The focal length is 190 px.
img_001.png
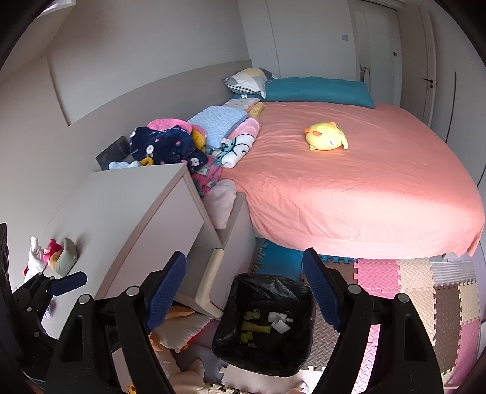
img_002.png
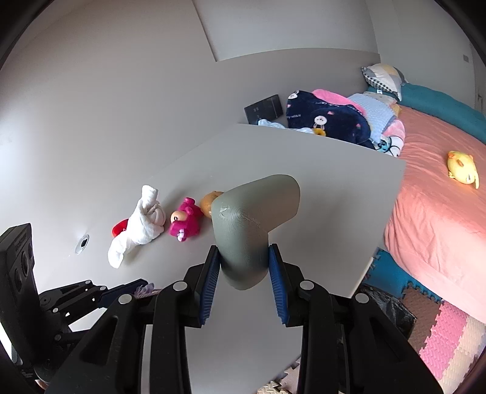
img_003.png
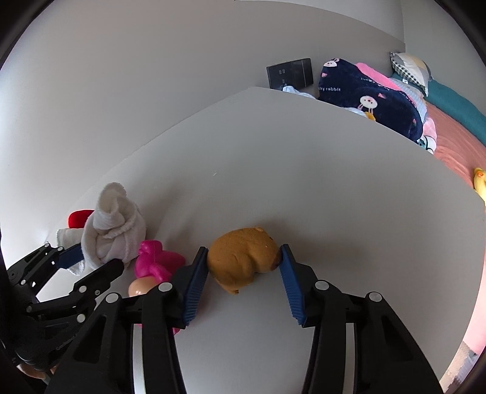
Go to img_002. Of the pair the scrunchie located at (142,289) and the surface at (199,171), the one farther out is the surface at (199,171).
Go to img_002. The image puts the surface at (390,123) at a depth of 0.645 m.
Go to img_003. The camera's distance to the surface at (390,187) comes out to 0.137 m.
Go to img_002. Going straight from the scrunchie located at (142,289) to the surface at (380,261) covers 1.054 m.
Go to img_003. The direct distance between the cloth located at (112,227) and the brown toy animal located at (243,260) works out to 0.105 m.
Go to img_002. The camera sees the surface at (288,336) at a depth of 0.134 m.
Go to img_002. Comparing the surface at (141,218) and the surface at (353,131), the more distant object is the surface at (353,131).
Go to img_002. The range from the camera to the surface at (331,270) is 0.168 m.
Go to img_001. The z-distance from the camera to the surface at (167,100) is 0.872 m.
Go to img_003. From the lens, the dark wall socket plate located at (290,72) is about 0.374 m away.
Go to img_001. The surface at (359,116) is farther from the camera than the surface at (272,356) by 0.579 m.
